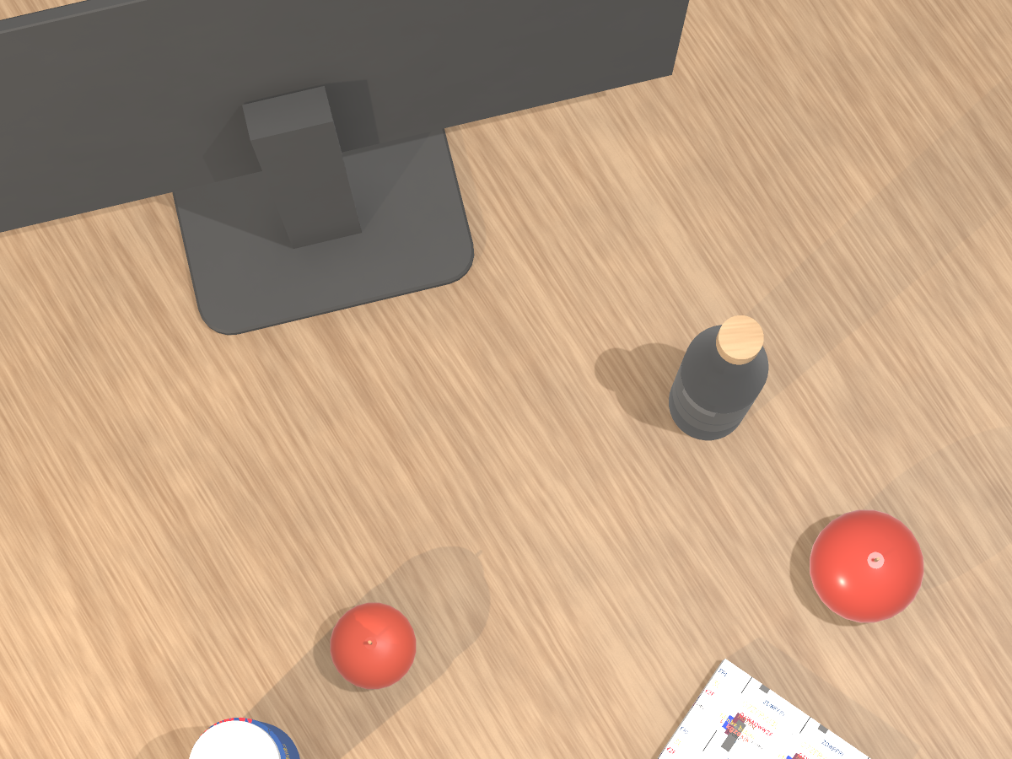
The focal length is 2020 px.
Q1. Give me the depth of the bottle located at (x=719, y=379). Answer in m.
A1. ~1.39 m.

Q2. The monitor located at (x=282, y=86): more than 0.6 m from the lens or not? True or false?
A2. True.

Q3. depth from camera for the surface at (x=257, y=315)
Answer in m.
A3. ~1.57 m.

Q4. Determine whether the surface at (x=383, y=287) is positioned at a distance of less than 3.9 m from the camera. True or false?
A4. True.

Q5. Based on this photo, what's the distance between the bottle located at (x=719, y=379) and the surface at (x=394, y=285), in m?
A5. ~0.30 m.

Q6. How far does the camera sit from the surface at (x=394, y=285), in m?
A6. ~1.57 m.

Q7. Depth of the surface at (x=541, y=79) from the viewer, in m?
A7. ~1.42 m.

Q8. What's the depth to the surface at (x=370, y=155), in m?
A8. ~1.59 m.

